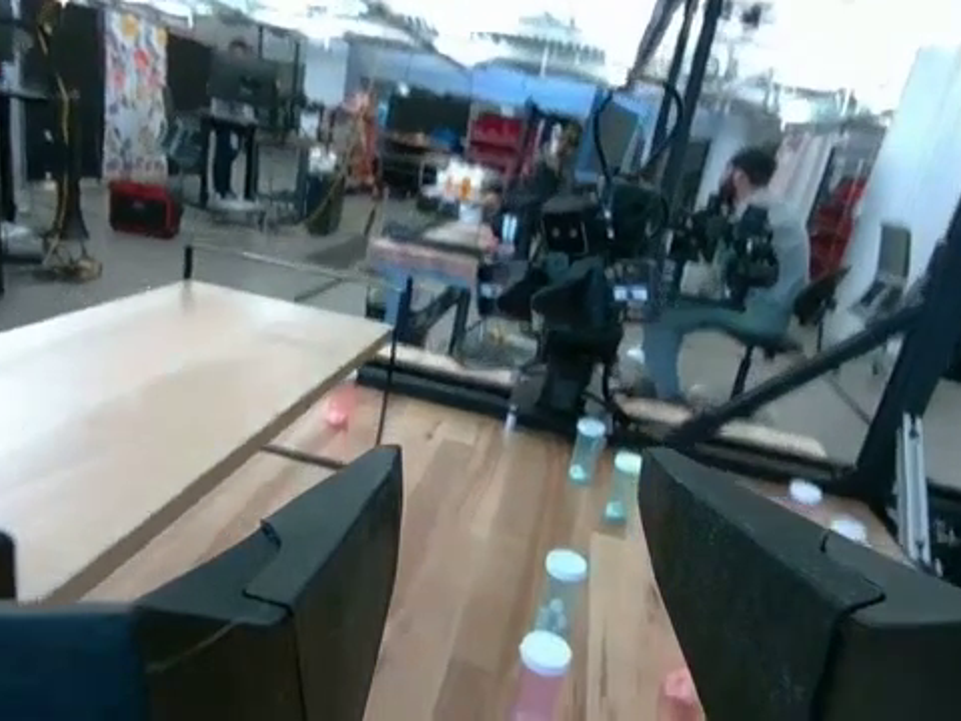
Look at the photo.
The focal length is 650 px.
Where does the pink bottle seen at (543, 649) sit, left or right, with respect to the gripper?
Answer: Hmm, right.
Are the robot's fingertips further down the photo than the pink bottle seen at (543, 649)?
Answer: No.
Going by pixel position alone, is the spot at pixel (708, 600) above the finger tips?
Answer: No.
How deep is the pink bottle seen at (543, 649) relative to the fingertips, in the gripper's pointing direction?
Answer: About 173 millimeters, forward only.
